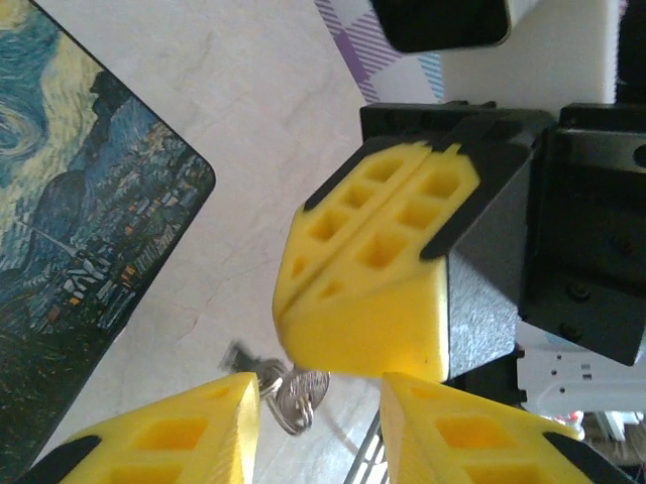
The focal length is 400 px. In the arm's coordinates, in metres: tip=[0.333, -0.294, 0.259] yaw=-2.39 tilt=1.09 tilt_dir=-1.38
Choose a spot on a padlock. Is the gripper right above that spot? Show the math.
Padlock: pixel (291, 391)
Going straight down, the gripper lands at: (47, 403)
Gap right in the picture ≈ 0.207 m
Gap up in the picture ≈ 0.011 m
Picture right, in the arm's axes = (cos(yaw), sin(yaw)) = (cos(-2.39), sin(-2.39)) = (-0.731, -0.683)
Picture up, in the arm's axes = (-sin(yaw), cos(yaw)) = (0.683, -0.731)
Move = gap right · picture right + gap up · picture up = 0.207 · (-0.731, -0.683) + 0.011 · (0.683, -0.731) = (-0.144, -0.149) m
Target = tip + move = (0.333, -0.294) + (-0.144, -0.149) = (0.189, -0.443) m
Distance to move = √((-0.144)² + (-0.149)²) = 0.207 m
Lined up (within 0.02 m)? 0.207 ≥ 0.02, so no
